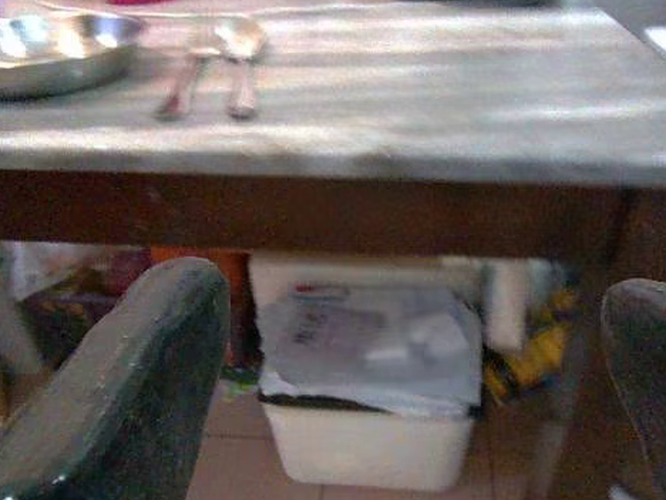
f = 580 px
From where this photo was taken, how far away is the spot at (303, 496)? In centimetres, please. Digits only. 94.0
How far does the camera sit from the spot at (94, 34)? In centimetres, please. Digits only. 48.4
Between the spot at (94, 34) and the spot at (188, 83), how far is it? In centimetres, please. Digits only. 10.7
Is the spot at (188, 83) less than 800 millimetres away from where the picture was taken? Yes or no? yes
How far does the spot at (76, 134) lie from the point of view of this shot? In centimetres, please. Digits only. 37.3
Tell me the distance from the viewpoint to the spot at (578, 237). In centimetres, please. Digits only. 34.7
